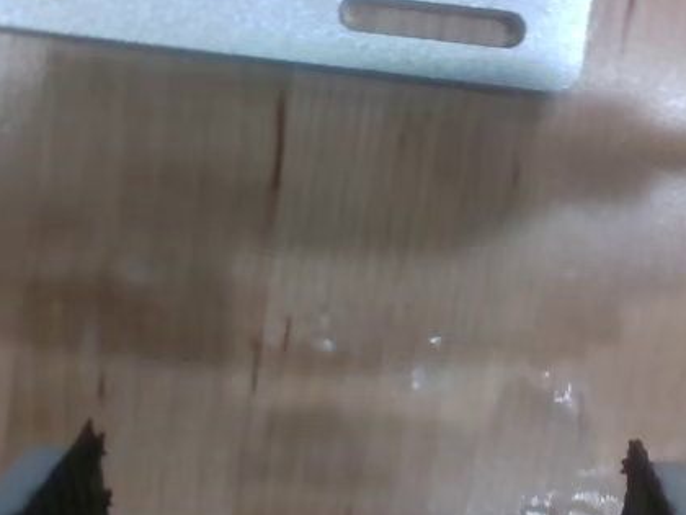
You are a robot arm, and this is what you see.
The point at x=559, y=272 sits 181 millimetres from the camera.
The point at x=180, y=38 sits 177 millimetres from the camera.
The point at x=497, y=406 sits 186 millimetres from the camera.
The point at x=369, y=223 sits 182 millimetres from the camera.
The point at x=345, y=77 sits 179 millimetres from the camera.
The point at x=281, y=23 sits 175 millimetres from the camera.
